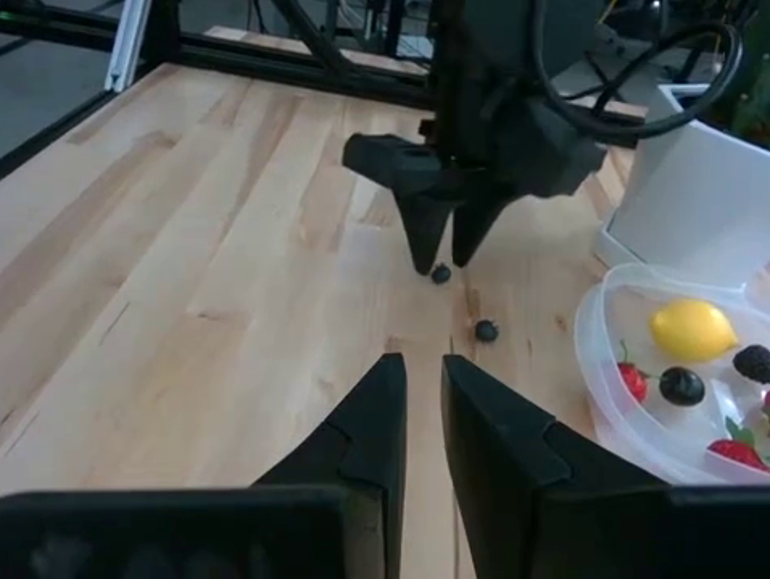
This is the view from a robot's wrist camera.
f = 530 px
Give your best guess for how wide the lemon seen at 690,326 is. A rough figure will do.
0.04 m.
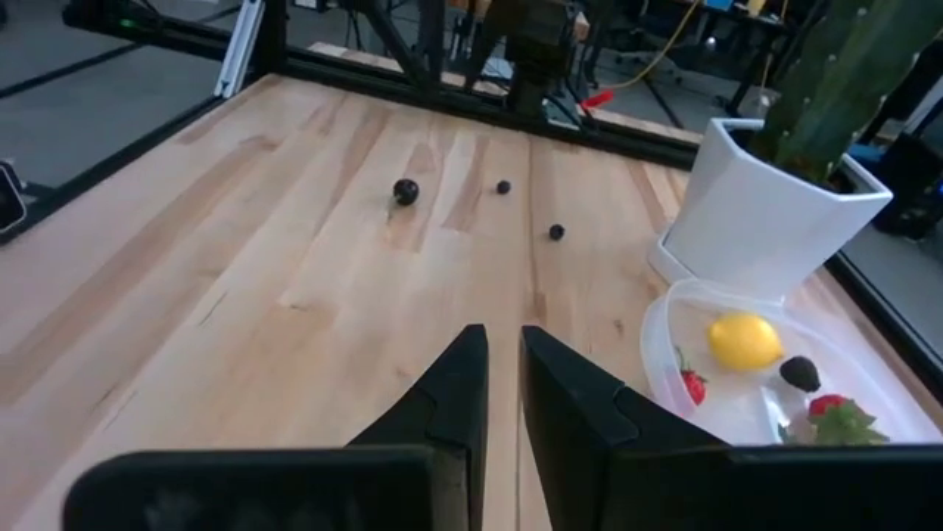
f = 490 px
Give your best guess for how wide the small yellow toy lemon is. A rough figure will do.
0.05 m.
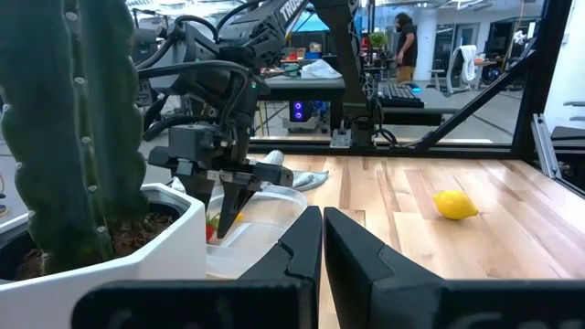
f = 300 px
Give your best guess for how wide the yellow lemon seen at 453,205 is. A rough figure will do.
0.05 m.
